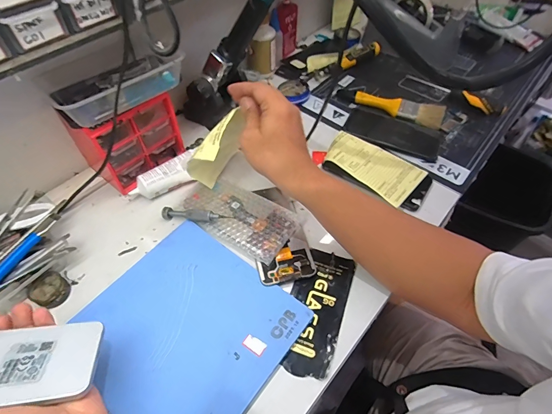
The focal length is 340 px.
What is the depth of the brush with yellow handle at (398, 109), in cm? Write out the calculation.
Endpoints: (337, 95), (445, 115)
Real size ≈ 20.7 cm
Apparent size = sqrt((445 - 337)^2 + (115 - 95)^2) = 110 px
Distance = focal length * real size / apparent size = 340 * 20.7 / 110 = 64.0 cm
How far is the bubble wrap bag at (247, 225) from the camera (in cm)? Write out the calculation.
Endpoints: (192, 191), (285, 243)
Real size ≈ 15.3 cm
Apparent size = sqrt((285 - 192)^2 + (243 - 191)^2) = 107 px
Distance = focal length * real size / apparent size = 340 * 15.3 / 107 = 48.6 cm
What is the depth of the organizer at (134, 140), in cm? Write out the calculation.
Endpoints: (77, 148), (177, 120)
Real size ≈ 15.7 cm
Apparent size = sqrt((177 - 77)^2 + (148 - 120)^2) = 104 px
Distance = focal length * real size / apparent size = 340 * 15.7 / 104 = 51.3 cm
